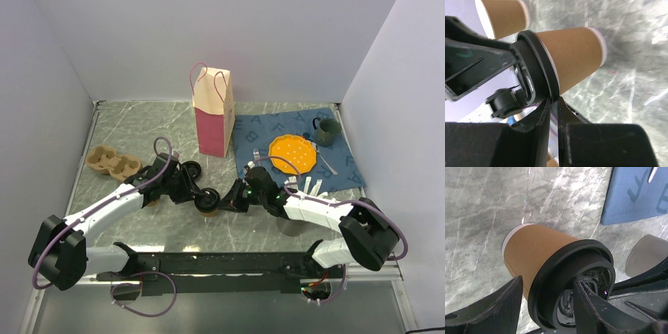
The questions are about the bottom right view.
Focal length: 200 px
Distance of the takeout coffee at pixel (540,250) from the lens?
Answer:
The depth of the takeout coffee at pixel (540,250) is 16.1 cm.
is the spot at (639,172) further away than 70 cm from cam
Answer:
No.
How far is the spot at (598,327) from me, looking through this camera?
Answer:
The camera sees the spot at (598,327) at a depth of 6.1 cm.
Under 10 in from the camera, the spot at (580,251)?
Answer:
Yes.
